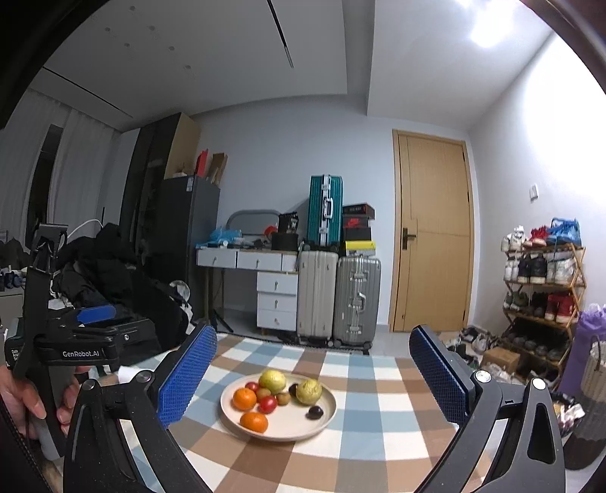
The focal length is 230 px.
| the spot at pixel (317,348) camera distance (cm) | 177 |
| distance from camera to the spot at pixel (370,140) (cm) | 227 |
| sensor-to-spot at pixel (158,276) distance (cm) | 200 |
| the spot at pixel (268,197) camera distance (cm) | 239 |
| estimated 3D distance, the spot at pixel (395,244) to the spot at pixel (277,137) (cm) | 178 |
